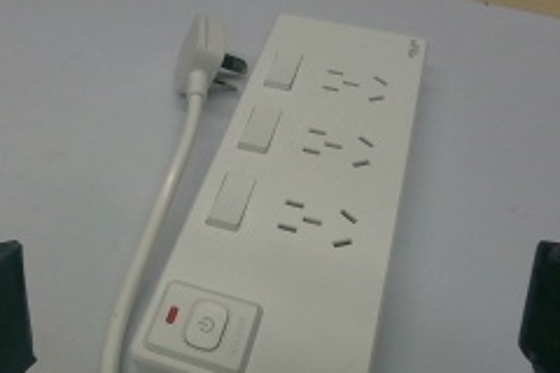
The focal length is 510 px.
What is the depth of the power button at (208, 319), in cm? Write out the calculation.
Physical size ≈ 1.7 cm
Edge pixels: (199, 347), (214, 303)
Size in pixels = √((214 - 199)² + (347 - 303)²) = 46 px
Distance = focal length · physical size / size in pixels = 510 · 1.7 / 46 = 18.8 cm
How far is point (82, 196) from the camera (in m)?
0.255
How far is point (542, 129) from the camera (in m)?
0.273
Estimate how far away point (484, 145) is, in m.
0.268
